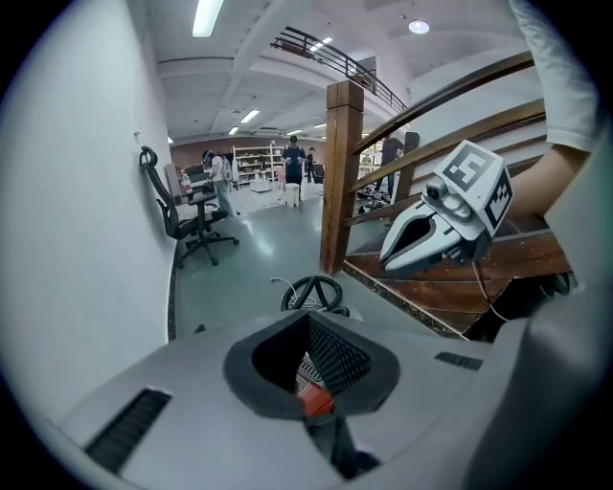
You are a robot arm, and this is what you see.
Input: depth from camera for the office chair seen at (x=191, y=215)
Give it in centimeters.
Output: I'd estimate 106.2 cm.
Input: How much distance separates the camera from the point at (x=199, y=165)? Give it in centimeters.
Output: Depth: 365.9 cm.
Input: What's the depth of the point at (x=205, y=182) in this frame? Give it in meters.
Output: Looks like 3.935 m.
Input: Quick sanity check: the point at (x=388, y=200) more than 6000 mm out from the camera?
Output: no
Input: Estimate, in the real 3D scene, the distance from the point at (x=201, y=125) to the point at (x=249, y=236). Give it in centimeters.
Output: I'd say 534.5 cm.
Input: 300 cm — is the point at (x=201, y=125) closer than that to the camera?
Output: no
